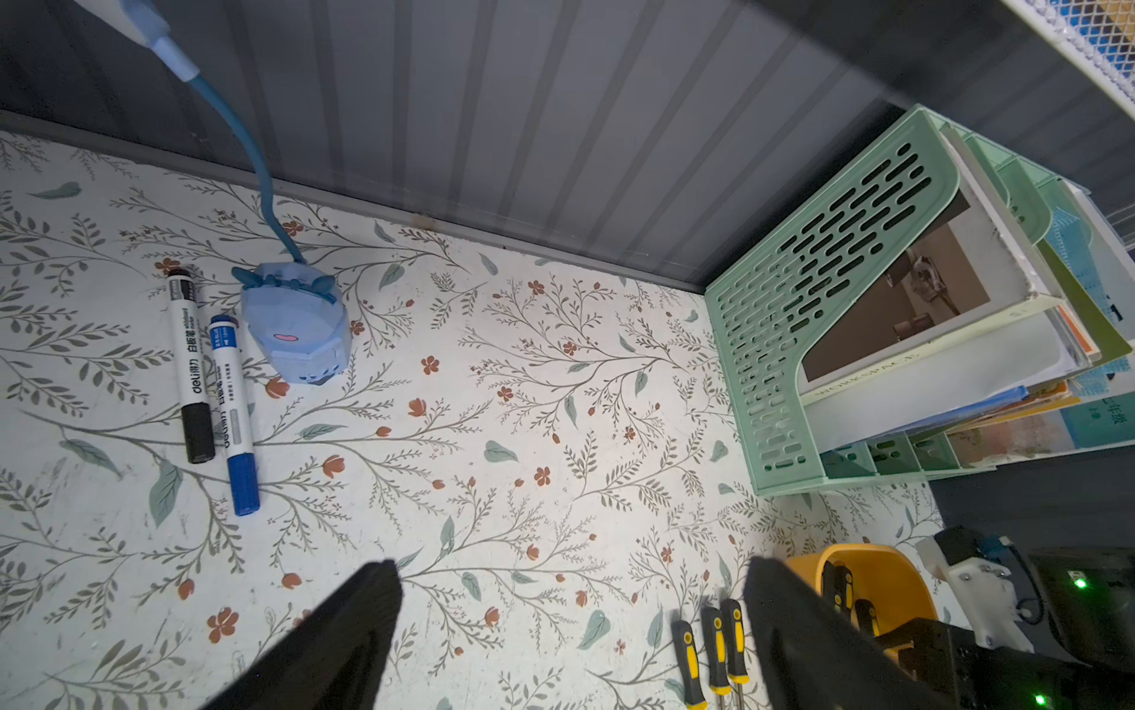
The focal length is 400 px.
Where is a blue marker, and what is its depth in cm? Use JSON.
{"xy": [222, 326], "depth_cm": 29.8}
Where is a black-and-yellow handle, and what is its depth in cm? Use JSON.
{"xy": [683, 632], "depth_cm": 34.7}
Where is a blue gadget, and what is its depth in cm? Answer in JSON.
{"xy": [297, 323], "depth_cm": 25.5}
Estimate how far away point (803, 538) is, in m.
0.447
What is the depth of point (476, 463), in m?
0.346
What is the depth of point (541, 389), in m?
0.397
